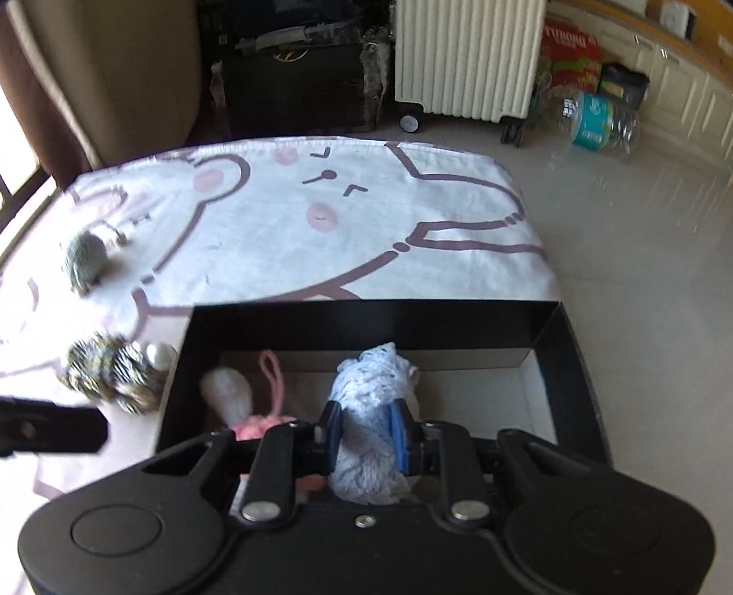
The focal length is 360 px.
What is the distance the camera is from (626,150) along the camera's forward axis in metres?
0.792

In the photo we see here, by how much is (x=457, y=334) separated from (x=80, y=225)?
1.602 ft

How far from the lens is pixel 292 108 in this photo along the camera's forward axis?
0.758 metres

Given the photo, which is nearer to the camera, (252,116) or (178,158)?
(178,158)

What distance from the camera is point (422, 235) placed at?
1.010 ft

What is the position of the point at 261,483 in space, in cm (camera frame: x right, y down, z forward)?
(-2.1, 3.7, 6.2)

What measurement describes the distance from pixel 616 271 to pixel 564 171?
0.343m

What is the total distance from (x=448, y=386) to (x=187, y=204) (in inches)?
13.15

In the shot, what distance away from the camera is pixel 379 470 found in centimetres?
12.4

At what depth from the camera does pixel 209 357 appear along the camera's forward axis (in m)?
0.180

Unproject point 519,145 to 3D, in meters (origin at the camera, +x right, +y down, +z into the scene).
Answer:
(0.395, -0.402, 0.809)

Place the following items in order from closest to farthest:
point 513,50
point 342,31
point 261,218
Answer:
point 261,218, point 513,50, point 342,31

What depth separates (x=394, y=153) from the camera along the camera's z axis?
0.395 metres

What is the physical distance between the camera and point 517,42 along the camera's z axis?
61.3 cm

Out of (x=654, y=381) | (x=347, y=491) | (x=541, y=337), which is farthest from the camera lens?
(x=654, y=381)

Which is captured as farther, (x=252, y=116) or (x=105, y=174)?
(x=252, y=116)

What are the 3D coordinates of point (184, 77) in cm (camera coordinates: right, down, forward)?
(-47.1, -58.5, 71.3)

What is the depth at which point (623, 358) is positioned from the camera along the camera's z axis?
414mm

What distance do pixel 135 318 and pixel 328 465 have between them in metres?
0.245

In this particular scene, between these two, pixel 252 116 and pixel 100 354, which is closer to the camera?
pixel 100 354

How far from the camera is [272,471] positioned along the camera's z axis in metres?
0.067

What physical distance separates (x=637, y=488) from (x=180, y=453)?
0.102 metres

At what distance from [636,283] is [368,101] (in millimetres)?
702
